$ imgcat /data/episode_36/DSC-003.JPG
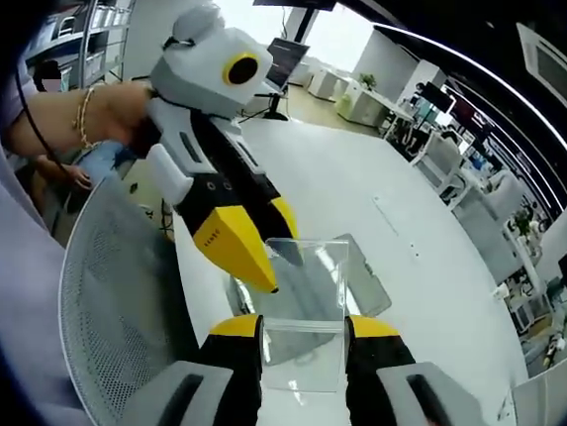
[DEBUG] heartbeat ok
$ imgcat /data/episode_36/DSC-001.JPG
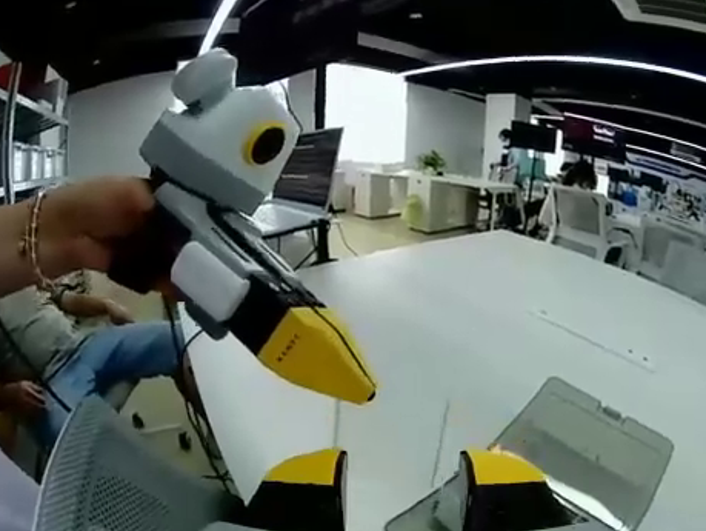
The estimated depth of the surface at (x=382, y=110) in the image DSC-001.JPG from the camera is 508.1 centimetres.
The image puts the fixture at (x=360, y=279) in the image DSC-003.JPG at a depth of 34.3 centimetres.
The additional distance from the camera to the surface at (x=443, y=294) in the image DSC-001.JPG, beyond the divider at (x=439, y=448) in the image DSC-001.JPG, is 36.9 centimetres.
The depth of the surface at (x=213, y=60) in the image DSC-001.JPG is 13.3 centimetres.
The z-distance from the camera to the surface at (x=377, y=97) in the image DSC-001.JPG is 499.1 centimetres.
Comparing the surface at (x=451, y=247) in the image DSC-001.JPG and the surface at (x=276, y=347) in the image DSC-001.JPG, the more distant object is the surface at (x=451, y=247) in the image DSC-001.JPG.
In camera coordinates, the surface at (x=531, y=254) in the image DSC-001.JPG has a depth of 96.1 centimetres.
